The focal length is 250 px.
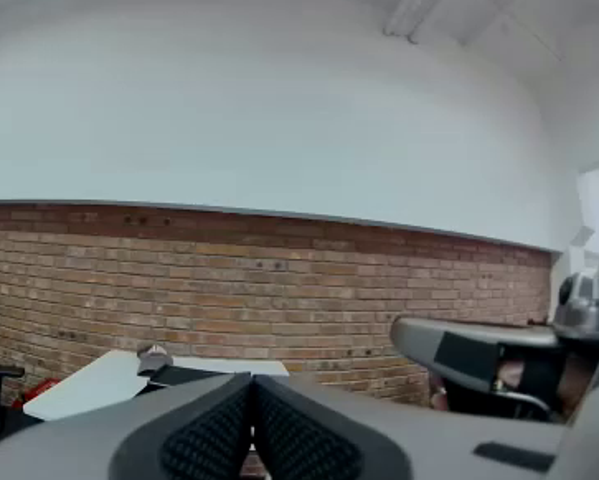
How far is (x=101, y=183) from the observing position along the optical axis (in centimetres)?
86.7

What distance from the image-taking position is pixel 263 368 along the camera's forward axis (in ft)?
3.289

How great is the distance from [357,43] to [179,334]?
75.73 inches

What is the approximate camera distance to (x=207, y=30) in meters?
1.108

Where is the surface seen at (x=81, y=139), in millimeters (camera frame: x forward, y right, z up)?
(859, -1002, 504)

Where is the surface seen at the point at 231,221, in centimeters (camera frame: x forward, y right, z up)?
(113.9, -31.6, 8.8)

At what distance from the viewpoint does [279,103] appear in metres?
1.142

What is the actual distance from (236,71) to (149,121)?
1.668 ft

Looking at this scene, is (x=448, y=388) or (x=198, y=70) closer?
(x=448, y=388)

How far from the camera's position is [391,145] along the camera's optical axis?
1.279 meters

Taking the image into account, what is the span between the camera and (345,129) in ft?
3.989

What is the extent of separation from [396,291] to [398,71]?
4.313 ft

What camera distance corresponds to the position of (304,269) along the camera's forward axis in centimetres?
120.4

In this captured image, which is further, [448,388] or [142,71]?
[142,71]

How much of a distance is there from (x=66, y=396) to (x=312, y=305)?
1.044 metres

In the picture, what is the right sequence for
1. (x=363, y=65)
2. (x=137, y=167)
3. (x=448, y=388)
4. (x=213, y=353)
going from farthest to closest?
(x=363, y=65), (x=213, y=353), (x=137, y=167), (x=448, y=388)

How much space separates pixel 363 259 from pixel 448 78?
4.767 feet

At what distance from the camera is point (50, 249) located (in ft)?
2.847

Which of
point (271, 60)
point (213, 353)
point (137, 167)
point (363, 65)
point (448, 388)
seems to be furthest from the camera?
point (363, 65)

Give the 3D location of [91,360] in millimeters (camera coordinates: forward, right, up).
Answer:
(855, -974, -586)

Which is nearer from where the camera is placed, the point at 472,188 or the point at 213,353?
the point at 213,353

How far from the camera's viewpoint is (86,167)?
2.802 ft

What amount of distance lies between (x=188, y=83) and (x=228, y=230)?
76.6 centimetres
